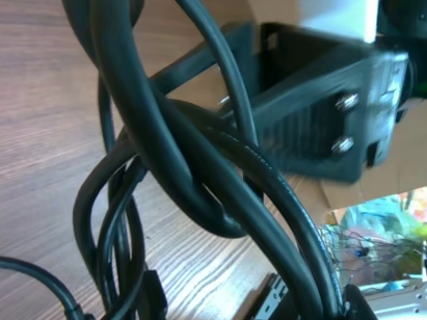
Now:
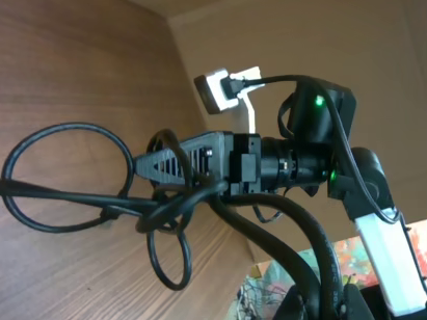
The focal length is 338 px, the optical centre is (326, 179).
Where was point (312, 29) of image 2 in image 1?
out of view
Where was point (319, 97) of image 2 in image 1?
moved
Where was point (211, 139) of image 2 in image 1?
moved
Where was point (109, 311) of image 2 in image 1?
[173, 261]
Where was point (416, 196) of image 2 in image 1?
out of view
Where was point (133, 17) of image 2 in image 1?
out of view
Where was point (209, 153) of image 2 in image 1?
moved
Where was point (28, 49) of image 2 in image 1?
out of view
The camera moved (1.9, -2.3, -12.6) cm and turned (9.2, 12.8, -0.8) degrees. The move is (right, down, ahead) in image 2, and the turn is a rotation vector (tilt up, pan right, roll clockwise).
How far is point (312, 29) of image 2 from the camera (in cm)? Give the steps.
In image 1: out of view, so can't triangulate
Depth ≈ 93.5 cm
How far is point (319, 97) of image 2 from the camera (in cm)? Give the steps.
In image 1: it moved, so can't triangulate
Depth ≈ 35.2 cm
